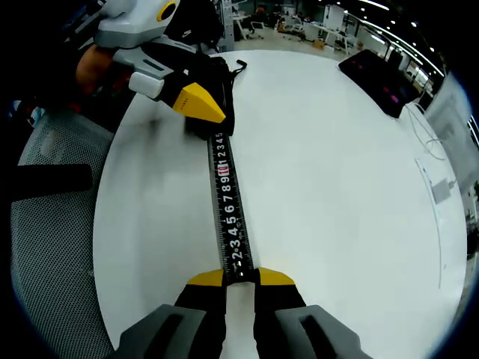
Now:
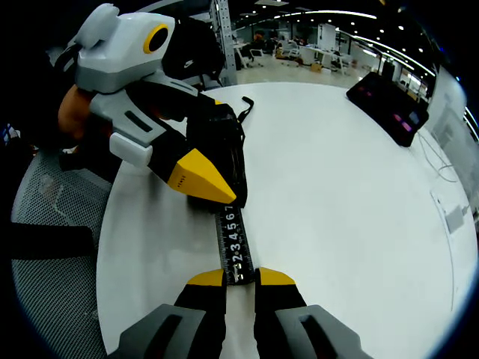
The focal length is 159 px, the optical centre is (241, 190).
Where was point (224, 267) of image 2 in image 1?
[211, 180]
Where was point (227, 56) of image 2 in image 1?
[226, 27]
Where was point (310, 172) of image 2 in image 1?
[292, 117]
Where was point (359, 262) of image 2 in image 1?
[337, 196]
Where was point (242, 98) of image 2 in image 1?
[237, 61]
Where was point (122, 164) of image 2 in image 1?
[124, 118]
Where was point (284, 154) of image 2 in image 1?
[270, 103]
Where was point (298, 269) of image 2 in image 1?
[277, 190]
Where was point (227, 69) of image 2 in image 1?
[225, 38]
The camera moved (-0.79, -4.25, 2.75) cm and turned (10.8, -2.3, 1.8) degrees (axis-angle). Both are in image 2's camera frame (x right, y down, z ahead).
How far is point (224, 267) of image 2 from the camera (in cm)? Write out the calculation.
Match in image 1: (211, 180)
Lens distortion: too large to triangulate
Depth by eye ≈ 11.6 cm
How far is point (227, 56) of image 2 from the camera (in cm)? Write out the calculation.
Match in image 1: (226, 27)
Lens distortion: too large to triangulate
Depth by eye ≈ 62.8 cm
